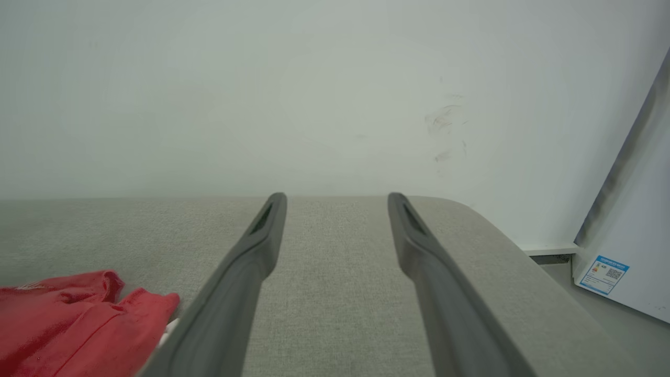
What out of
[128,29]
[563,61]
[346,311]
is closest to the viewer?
[346,311]

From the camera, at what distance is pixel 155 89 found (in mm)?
521

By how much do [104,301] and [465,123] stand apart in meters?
0.685

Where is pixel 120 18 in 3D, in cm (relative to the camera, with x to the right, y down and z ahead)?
(-41.3, -32.2, 46.3)

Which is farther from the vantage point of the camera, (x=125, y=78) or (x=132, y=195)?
(x=132, y=195)

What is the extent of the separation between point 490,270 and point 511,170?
0.472 metres

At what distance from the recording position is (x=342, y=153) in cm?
61.1

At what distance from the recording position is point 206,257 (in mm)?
290

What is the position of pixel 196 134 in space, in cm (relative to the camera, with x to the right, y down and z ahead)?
(-31.3, -11.5, 56.7)

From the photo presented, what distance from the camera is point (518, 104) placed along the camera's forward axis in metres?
0.590

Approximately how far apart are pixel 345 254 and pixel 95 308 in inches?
9.20

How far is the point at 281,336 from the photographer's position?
0.215 metres

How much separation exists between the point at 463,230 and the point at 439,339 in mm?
368

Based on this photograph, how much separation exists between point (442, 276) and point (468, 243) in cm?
33.4

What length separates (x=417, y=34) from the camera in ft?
1.682

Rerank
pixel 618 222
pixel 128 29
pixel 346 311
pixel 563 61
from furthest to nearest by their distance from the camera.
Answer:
pixel 618 222
pixel 563 61
pixel 128 29
pixel 346 311

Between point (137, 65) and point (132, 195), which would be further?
point (132, 195)

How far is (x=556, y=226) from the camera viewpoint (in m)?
0.770

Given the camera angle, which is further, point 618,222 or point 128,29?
point 618,222

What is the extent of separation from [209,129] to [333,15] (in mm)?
352

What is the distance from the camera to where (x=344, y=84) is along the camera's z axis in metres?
0.545

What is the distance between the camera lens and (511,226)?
0.751 meters

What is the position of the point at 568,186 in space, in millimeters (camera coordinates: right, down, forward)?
(666, 1, 706)
